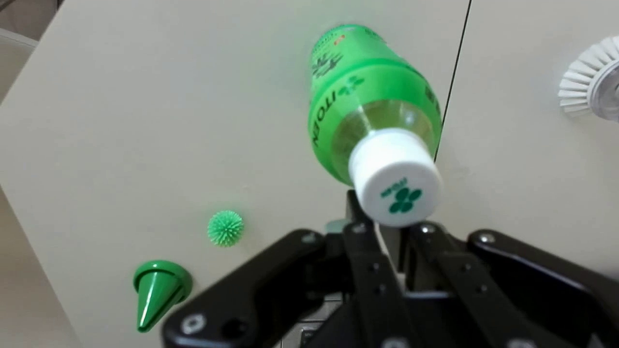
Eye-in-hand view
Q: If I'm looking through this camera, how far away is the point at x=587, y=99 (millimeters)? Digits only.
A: 293
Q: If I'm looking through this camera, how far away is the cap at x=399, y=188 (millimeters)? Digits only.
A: 124
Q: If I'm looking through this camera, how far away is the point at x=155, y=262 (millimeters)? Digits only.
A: 423
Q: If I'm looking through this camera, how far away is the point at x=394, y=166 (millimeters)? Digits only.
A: 119
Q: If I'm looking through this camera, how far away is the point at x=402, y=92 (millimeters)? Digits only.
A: 146
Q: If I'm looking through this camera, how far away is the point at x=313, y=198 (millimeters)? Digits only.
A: 377
